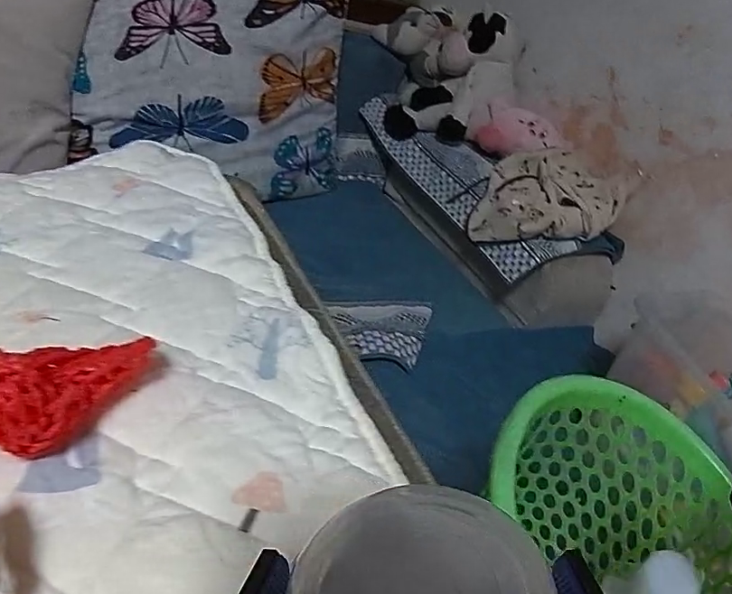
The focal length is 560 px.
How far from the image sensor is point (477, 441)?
0.734 m

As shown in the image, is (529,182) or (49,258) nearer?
(49,258)

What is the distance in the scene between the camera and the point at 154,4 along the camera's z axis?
0.910 m

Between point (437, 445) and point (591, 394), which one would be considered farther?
point (437, 445)

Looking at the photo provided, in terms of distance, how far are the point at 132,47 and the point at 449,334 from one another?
0.801 m

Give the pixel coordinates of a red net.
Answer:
(47, 390)

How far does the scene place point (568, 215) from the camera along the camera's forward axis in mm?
938

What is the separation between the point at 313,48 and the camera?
111.0 cm

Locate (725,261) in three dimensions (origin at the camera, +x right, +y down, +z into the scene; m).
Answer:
(0.631, -0.096, 0.849)

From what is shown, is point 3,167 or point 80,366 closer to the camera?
point 80,366

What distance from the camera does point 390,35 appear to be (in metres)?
1.272

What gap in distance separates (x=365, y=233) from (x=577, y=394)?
2.702 ft

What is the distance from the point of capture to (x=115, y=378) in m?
0.249

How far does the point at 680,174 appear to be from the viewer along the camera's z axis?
0.923 m

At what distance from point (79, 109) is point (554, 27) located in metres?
1.014

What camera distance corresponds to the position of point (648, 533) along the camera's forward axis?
405 mm

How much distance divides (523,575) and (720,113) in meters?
1.033

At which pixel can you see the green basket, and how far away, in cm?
(600, 403), 38.5 cm

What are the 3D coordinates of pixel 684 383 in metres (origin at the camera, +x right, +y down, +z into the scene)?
(0.397, 0.093, 0.610)
